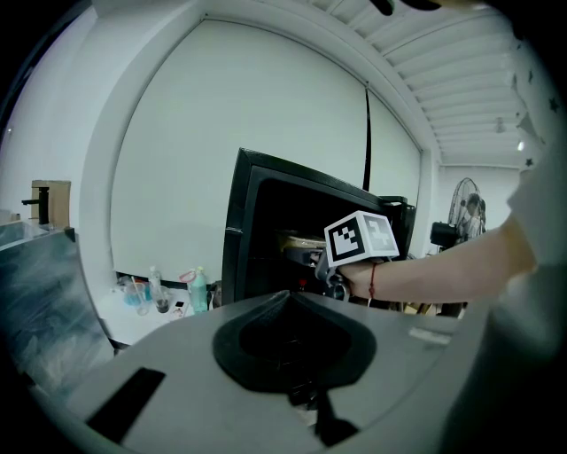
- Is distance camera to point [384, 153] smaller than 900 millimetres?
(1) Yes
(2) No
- (2)
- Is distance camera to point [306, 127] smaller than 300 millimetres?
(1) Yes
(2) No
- (2)
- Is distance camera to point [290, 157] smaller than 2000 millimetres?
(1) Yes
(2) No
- (1)
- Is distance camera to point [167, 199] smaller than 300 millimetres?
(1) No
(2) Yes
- (1)
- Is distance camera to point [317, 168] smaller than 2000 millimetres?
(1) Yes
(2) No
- (1)
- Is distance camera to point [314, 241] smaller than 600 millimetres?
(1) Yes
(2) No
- (1)
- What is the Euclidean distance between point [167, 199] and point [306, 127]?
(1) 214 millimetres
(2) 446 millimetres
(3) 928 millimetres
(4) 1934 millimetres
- (3)
